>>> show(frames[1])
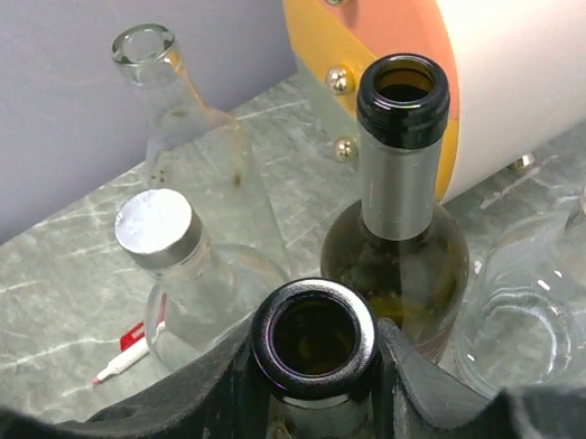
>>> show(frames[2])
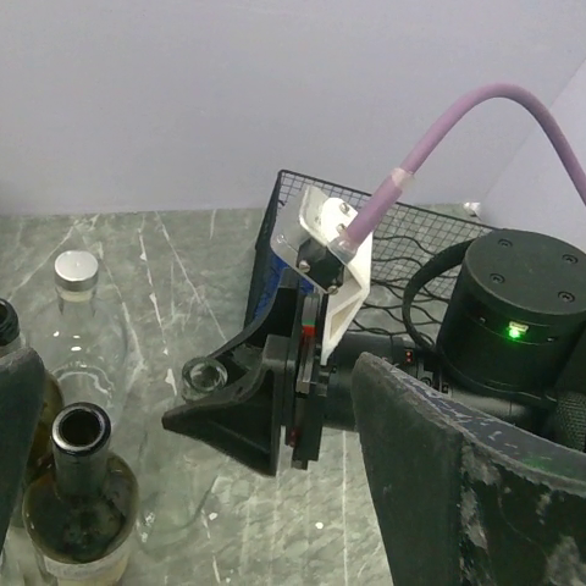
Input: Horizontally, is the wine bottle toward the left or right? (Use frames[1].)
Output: right
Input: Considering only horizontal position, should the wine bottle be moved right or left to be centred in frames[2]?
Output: right
